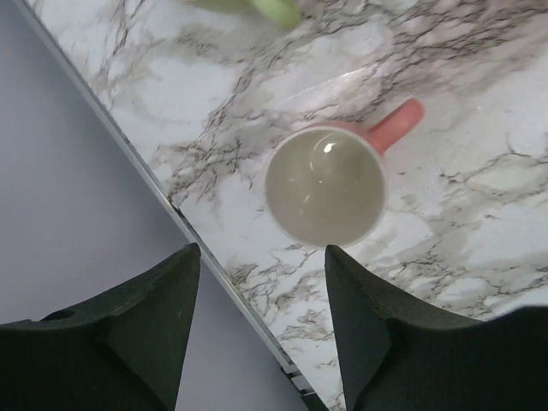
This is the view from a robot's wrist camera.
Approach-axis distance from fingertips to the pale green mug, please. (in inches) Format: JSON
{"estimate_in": 5.6}
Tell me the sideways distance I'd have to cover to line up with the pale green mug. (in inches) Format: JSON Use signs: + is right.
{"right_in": 0.4}
